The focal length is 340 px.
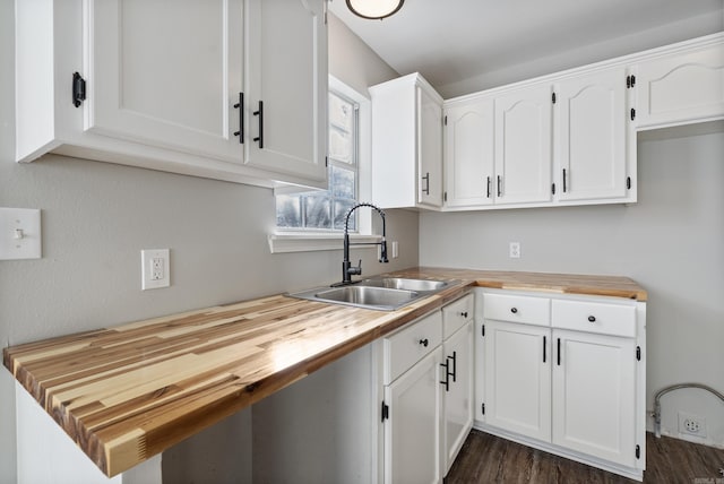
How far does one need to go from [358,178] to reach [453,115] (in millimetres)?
835

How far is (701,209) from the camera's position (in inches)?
76.6

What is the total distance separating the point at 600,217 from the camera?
220cm

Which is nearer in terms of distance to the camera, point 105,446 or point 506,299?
point 105,446

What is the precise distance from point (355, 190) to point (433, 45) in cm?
108

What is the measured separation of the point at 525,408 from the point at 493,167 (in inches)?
58.3

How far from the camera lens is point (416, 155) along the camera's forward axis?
2117 millimetres

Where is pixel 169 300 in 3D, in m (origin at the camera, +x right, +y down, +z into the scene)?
(-0.63, 0.19, 1.11)

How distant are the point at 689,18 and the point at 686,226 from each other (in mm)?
1226

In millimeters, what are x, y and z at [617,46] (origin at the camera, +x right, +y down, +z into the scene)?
(1652, -1263, 2189)

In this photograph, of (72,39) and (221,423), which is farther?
(221,423)

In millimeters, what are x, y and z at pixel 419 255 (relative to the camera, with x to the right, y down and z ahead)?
(485, 110, 2871)

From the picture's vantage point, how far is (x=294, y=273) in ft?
5.30

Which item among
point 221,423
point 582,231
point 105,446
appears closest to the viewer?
point 105,446

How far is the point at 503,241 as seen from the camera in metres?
2.51

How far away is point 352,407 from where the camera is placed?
108 cm

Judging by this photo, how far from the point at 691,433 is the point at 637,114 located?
6.09 ft

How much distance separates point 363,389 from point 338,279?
0.88 m

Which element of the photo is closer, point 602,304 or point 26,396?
point 26,396

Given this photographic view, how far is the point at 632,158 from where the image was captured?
187 cm

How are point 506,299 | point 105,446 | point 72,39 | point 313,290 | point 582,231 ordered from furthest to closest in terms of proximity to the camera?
point 582,231 → point 506,299 → point 313,290 → point 72,39 → point 105,446

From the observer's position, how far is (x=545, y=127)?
6.84ft

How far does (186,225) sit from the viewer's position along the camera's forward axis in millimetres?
1164
